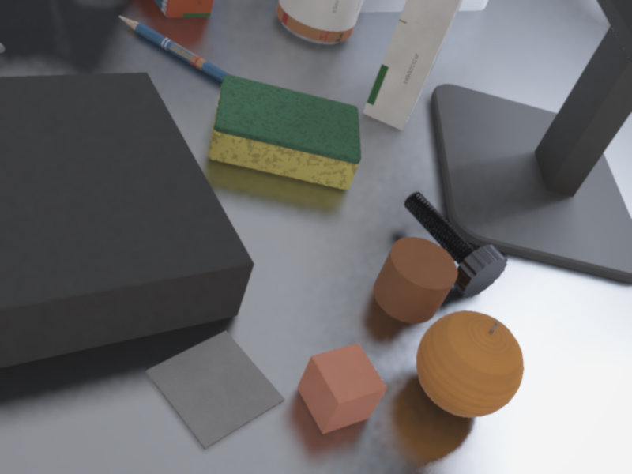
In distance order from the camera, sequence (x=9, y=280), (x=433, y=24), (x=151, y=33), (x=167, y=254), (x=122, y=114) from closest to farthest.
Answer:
(x=9, y=280) < (x=167, y=254) < (x=122, y=114) < (x=433, y=24) < (x=151, y=33)

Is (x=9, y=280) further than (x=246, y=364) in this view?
No

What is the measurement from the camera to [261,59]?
656 mm

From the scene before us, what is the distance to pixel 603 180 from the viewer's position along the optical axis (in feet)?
2.138

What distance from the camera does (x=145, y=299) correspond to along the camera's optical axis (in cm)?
38.5

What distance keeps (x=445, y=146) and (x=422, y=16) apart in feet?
0.362

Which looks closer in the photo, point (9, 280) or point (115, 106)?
point (9, 280)

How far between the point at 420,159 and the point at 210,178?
188 millimetres

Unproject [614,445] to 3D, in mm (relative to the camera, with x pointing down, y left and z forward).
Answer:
(127, -182, 448)

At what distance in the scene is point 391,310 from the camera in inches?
18.54

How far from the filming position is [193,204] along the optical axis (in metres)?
0.426

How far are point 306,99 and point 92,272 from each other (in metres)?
0.258

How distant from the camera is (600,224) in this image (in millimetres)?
599

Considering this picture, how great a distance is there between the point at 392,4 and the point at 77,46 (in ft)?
1.172

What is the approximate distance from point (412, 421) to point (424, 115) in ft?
1.083

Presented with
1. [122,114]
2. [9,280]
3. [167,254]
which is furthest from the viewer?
[122,114]

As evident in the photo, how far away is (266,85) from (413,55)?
0.123 metres

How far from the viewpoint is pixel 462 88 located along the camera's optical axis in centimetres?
70.2

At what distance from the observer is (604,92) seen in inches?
21.89

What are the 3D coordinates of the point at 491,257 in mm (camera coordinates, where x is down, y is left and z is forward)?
(14, -116, 483)

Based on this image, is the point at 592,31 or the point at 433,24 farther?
the point at 592,31

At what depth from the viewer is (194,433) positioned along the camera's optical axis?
37.3 cm

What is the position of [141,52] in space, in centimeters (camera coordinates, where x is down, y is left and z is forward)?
(-15.4, 14.5, 61.0)
